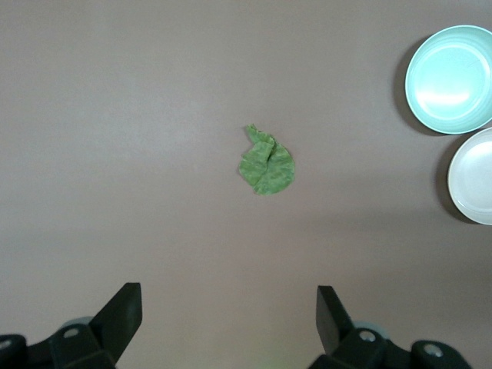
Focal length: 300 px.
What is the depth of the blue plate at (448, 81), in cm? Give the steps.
Real size ≈ 19.4 cm
Edge pixels: (448, 28), (448, 133)
Size in the image = 133 − 28 = 105 px
Distance from the camera = focal length × real size / size in the image = 300 × 19.4 / 105 = 55.4 cm
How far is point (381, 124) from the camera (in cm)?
60.0
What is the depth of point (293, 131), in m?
0.607
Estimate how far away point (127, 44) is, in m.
0.593
